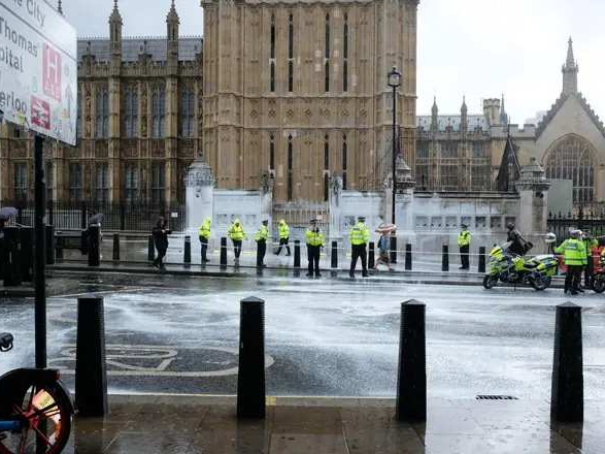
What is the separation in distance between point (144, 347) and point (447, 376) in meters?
3.54

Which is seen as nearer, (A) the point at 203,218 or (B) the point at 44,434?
(B) the point at 44,434

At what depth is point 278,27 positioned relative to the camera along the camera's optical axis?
38.9 metres

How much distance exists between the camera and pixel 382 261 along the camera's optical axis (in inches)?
813

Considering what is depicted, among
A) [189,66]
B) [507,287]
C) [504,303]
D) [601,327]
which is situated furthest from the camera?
[189,66]

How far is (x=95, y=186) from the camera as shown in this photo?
47.8 m

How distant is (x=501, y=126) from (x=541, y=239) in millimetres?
37267

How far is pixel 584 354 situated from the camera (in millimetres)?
8334

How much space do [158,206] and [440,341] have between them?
26.6 m

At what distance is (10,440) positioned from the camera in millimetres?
4736

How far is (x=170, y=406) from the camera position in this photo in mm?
5575

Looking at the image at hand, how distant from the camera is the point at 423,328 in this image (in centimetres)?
540

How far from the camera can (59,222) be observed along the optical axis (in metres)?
37.0

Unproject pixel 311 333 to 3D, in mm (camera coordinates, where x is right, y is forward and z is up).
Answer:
(123, 9359, -1411)

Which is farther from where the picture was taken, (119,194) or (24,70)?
(119,194)

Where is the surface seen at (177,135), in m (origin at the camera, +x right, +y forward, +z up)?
(-8.21, 46.60, 6.01)

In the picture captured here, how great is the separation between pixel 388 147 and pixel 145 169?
58.2 feet

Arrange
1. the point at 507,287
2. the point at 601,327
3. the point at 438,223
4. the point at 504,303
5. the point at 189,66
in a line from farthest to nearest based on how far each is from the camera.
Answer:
the point at 189,66 > the point at 438,223 > the point at 507,287 > the point at 504,303 > the point at 601,327

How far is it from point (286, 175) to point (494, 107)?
42.3 meters

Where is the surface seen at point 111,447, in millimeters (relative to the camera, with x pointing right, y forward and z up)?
(-1254, 4653, -1447)

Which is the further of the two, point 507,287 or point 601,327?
point 507,287

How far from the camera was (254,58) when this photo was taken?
1532 inches

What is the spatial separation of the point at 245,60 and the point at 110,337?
3165 cm
